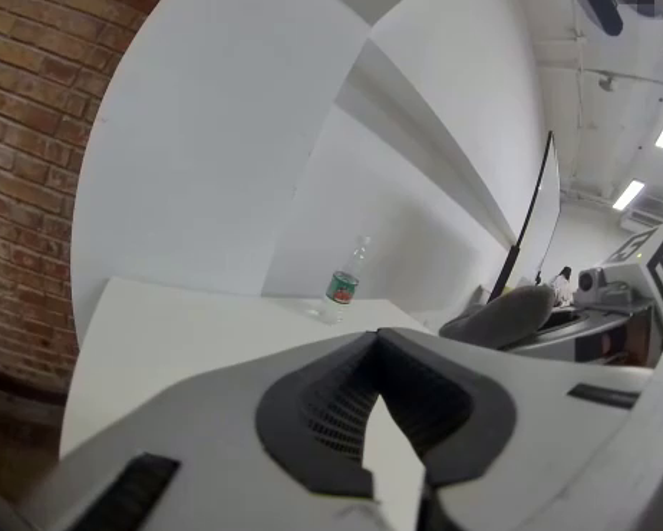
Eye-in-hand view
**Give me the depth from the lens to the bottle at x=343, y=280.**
Depth: 49.5 cm.

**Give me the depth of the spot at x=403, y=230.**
Depth: 97.1 cm.

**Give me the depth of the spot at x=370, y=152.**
Depth: 70.2 cm.

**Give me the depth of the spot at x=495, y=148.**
Depth: 100.7 cm.

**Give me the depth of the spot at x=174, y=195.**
Depth: 33.4 cm.

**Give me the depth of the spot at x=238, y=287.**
Depth: 47.9 cm.

